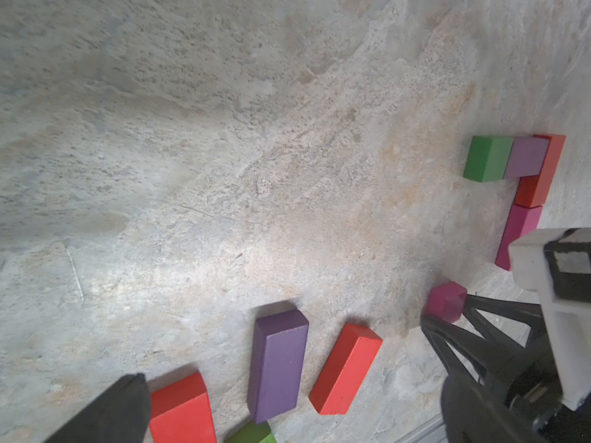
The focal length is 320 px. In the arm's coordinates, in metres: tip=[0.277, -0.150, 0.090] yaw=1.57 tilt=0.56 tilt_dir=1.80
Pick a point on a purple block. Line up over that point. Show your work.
Purple block: at (279, 335)
Going straight down, the gripper lands at: (214, 267)
Error right in the image ≈ 0.027 m
Error up in the image ≈ -0.041 m
Image right, in the arm's axes = (cos(yaw), sin(yaw)) = (cos(1.57), sin(1.57)) = (0.001, 1.000)
Image up, in the arm's axes = (-sin(yaw), cos(yaw)) = (-1.000, 0.001)
Move = error right * image right + error up * image up = 0.027 * (0.001, 1.000) + (-0.041) * (-1.000, 0.001) = (0.041, 0.027) m
New position = tip + move = (0.277, -0.150) + (0.041, 0.027) = (0.318, -0.123) m
Length of the move = sqrt(0.041^2 + 0.027^2) = 0.049 m
Lined up before moving (within 0.02 m)? 0.049 >= 0.02, so no
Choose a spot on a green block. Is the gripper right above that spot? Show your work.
Green block: at (487, 158)
Going straight down, the gripper lands at: (214, 267)
Error right in the image ≈ 0.194 m
Error up in the image ≈ 0.033 m
Image right, in the arm's axes = (cos(yaw), sin(yaw)) = (cos(1.57), sin(1.57)) = (0.001, 1.000)
Image up, in the arm's axes = (-sin(yaw), cos(yaw)) = (-1.000, 0.001)
Move = error right * image right + error up * image up = 0.194 * (0.001, 1.000) + 0.033 * (-1.000, 0.001) = (-0.033, 0.194) m
New position = tip + move = (0.277, -0.150) + (-0.033, 0.194) = (0.244, 0.044) m
Length of the move = sqrt((-0.033)^2 + 0.194^2) = 0.197 m
Lined up (within 0.02 m)? 0.197 >= 0.02, so no
